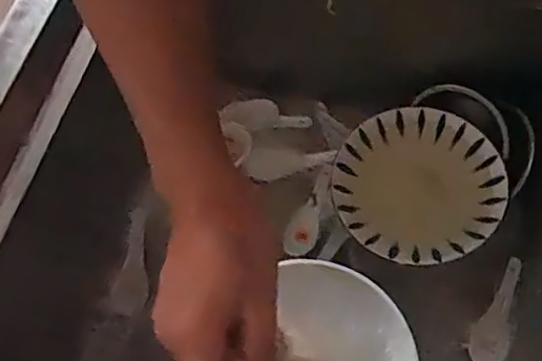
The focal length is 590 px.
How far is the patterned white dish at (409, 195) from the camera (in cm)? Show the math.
Opposite edges: (331, 185), (509, 185)
Real size ~ 20.5 cm
Size in pixels = 509 - 331 = 178 px
Distance from the camera = focal length * real size / size in pixels = 590 * 20.5 / 178 = 67.9 cm
